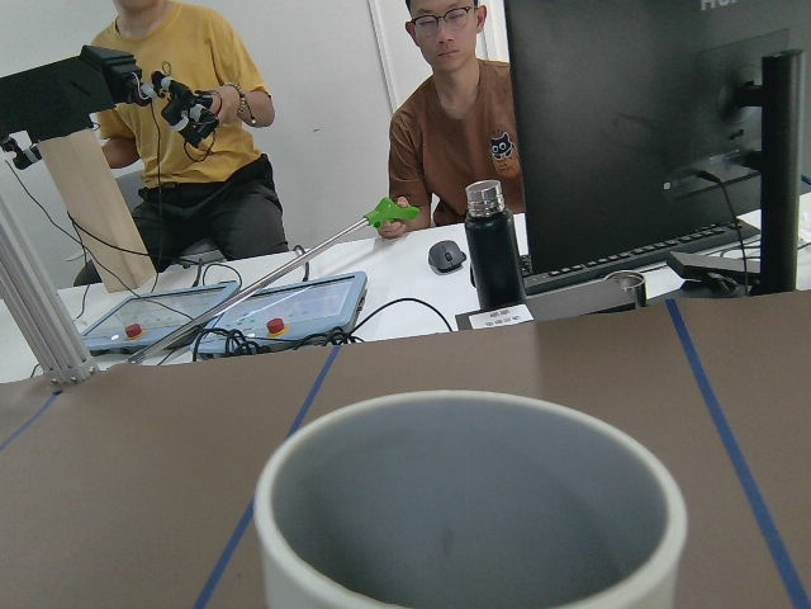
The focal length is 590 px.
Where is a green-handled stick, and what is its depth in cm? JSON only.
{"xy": [393, 212], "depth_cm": 132.5}
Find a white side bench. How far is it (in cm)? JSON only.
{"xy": [380, 287], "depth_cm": 115.2}
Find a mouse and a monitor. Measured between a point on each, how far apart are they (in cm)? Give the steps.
Mouse: pixel (446, 258), depth ≈ 114.7 cm
Monitor: pixel (634, 113), depth ≈ 65.8 cm
Offset in the image plane ≈ 21.7 cm
Depth offset = 114.7 - 65.8 = 48.9 cm
Total distance = √(offset in the image plane² + depth offset²) = √(21.7² + 48.9²) = 53.5 cm
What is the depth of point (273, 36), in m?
2.415
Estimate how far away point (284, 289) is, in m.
1.174
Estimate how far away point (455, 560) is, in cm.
15.8
